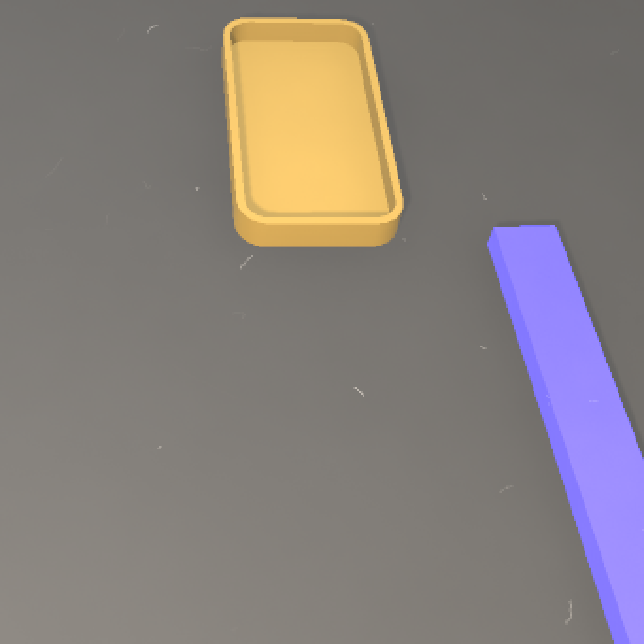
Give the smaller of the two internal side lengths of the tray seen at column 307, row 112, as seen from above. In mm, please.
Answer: 64 millimetres
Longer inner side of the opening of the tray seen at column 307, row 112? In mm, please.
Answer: 126 millimetres
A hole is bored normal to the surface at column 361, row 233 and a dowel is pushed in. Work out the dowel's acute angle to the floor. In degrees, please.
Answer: 1°
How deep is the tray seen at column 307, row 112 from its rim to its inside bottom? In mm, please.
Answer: 11 millimetres
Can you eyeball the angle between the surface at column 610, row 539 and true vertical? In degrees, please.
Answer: 90°
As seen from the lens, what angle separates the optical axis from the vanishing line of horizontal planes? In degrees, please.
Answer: 53°
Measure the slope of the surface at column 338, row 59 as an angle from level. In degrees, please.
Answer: 0°
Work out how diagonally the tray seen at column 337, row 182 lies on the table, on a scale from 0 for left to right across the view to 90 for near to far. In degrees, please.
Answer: 84°
